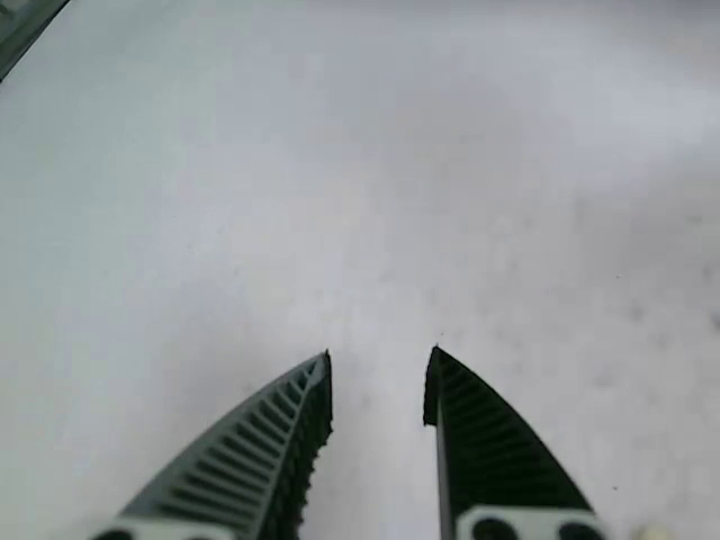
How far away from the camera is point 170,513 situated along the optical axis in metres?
0.077

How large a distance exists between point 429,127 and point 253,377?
16.6cm

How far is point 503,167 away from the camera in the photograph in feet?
0.851

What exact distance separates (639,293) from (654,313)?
10 mm

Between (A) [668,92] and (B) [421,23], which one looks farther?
(B) [421,23]

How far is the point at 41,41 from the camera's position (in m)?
0.463

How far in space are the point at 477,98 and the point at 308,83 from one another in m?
0.113

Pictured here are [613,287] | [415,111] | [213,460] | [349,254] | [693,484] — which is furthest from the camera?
[415,111]

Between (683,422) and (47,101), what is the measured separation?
1.513 ft

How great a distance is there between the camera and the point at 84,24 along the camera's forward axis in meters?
0.462

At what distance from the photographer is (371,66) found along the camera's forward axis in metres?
0.330

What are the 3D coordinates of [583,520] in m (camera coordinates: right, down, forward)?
(0.033, 0.036, 0.075)

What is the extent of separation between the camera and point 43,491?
0.220 metres

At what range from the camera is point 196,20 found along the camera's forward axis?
0.418 m

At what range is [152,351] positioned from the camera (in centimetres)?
24.6

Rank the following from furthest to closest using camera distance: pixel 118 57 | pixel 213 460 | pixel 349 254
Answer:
1. pixel 118 57
2. pixel 349 254
3. pixel 213 460

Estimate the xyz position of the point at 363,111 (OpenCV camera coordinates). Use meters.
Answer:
(0.002, -0.096, 0.308)

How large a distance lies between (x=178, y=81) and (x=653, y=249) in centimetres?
32.8

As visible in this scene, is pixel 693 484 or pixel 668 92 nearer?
pixel 693 484

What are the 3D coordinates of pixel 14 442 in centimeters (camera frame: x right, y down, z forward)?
(-16.2, 8.0, 23.7)

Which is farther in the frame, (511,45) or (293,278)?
(511,45)

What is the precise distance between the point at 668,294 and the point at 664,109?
108 mm

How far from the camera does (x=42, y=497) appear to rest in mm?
218
